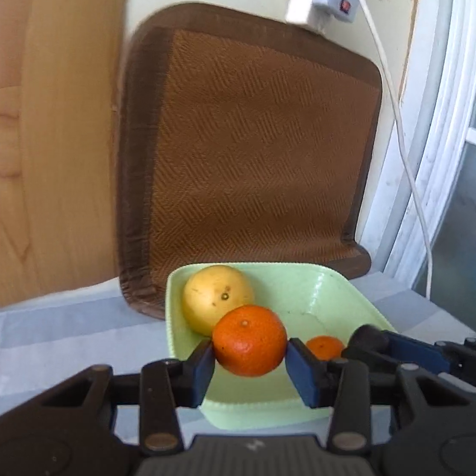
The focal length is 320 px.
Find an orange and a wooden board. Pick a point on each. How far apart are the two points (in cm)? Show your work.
Orange: pixel (250, 337), depth ≈ 14.3 cm
Wooden board: pixel (27, 170), depth ≈ 22.6 cm
Difference across the image ≈ 24.0 cm
Depth difference = 22.6 − 14.3 = 8.3 cm
Total distance = √(difference across the image² + depth difference²) = √(24.0² + 8.3²) = 25.4 cm
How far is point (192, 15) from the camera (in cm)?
21.1
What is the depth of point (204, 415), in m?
0.209
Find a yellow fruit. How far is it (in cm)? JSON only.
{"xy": [217, 289], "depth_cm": 25.8}
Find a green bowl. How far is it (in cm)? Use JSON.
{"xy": [314, 301], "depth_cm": 33.3}
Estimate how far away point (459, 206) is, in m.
0.433
